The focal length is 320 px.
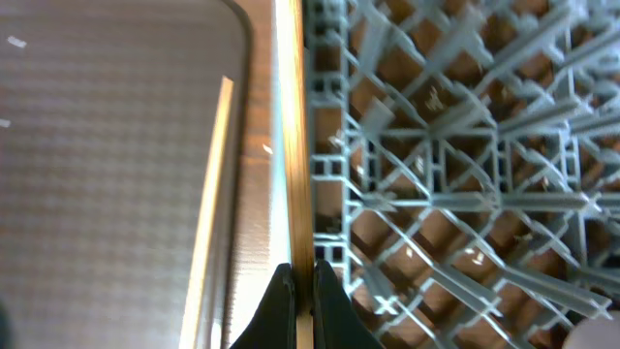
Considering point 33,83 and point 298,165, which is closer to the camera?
point 298,165

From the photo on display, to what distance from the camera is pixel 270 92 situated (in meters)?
0.273

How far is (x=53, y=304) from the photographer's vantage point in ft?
0.884

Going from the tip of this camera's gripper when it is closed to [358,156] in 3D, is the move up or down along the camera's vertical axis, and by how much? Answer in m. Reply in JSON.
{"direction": "up", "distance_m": 0.048}

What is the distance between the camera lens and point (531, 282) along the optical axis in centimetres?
20.6

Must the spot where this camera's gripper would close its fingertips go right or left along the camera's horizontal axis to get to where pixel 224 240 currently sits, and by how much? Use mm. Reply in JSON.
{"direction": "left", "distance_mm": 69}

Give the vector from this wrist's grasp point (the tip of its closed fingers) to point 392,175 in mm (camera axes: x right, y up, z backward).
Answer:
(67, 32, -150)

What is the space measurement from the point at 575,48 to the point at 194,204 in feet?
1.085

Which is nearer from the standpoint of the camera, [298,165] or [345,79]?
[298,165]

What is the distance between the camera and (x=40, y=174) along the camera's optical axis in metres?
0.280

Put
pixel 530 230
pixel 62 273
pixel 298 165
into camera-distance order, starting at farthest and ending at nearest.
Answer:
1. pixel 62 273
2. pixel 530 230
3. pixel 298 165

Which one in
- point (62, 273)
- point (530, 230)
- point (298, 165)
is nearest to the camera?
point (298, 165)

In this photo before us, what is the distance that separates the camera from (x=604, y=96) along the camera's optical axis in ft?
0.778

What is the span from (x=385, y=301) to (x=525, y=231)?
125mm

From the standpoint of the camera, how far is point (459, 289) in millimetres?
237

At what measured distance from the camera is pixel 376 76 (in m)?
0.260

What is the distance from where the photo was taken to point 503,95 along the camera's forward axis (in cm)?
25.3

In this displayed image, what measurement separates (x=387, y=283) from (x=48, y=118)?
331 mm

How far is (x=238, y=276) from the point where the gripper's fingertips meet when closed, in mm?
184

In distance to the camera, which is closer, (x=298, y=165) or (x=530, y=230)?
(x=298, y=165)

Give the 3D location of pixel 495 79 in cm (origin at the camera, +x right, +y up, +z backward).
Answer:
(15.3, 7.6, -25.3)

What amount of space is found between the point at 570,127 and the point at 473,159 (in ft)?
0.239

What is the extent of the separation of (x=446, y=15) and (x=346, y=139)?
13.1 centimetres

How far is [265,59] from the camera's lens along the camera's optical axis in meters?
0.276

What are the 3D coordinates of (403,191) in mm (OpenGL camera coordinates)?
(77, -15, -250)

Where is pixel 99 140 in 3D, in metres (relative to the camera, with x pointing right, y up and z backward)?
(-0.186, 0.029, -0.279)

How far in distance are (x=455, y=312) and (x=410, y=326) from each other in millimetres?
37
